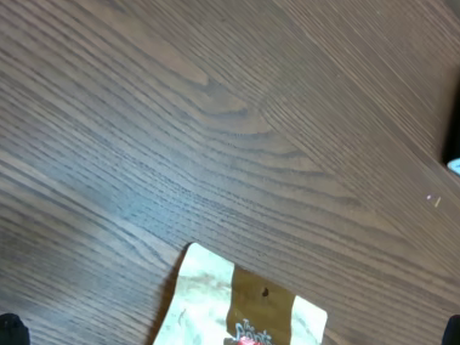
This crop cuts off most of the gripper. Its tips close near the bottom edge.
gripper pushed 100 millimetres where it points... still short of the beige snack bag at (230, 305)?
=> yes
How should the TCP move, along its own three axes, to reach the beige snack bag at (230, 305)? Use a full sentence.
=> Move 1 millimetre to the right, 124 millimetres down and 151 millimetres forward.
